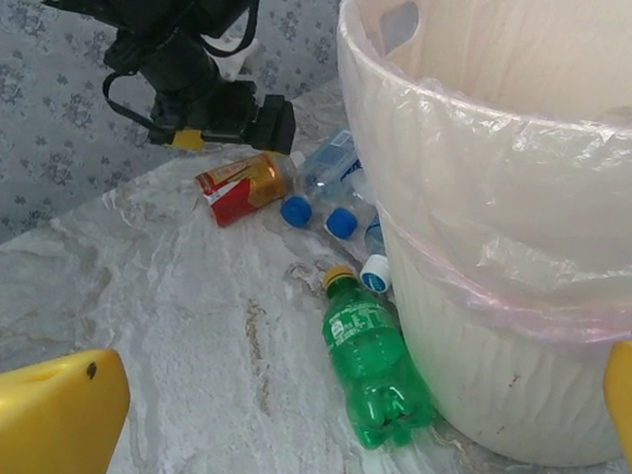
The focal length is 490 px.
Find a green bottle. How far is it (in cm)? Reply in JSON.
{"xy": [377, 367], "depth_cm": 36.2}
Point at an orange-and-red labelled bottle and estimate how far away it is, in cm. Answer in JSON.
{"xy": [246, 185], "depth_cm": 56.0}
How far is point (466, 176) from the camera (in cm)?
17.5
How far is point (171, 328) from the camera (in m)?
0.47
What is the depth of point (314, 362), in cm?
43.1
